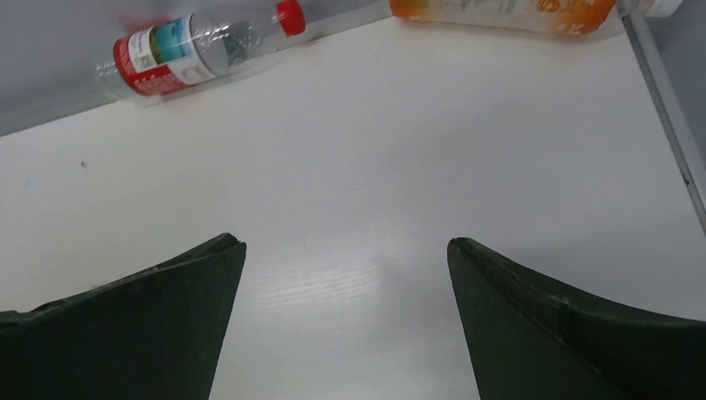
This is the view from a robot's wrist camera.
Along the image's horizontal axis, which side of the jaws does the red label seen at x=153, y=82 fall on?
Left.
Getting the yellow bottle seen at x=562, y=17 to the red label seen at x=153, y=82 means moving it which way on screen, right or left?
Left.
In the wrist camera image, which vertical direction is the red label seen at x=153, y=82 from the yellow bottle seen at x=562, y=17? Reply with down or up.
Down.
